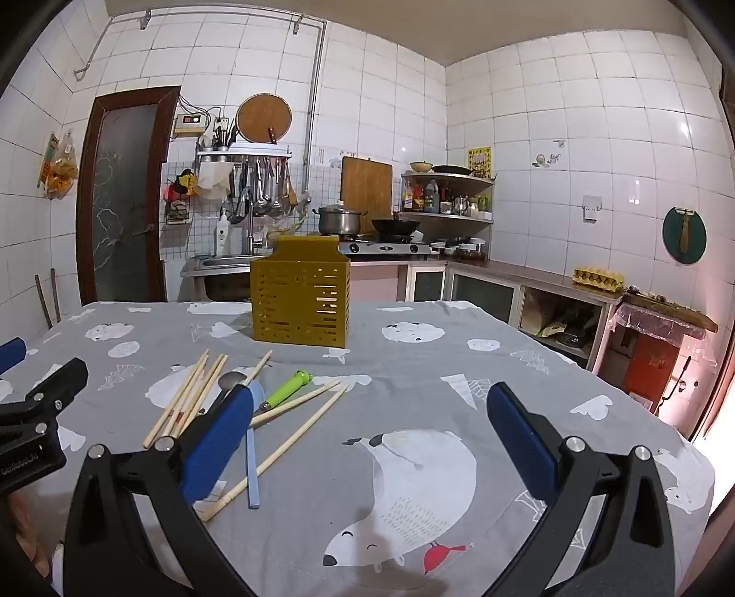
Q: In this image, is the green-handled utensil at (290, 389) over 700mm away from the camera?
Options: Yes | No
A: No
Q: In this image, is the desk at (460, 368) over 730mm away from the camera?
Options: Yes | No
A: No
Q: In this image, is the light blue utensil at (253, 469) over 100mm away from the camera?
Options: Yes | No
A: Yes
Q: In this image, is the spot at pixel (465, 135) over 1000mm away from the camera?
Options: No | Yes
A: Yes
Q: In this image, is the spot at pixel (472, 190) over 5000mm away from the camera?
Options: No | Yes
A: No
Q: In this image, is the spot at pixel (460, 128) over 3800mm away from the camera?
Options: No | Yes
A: No
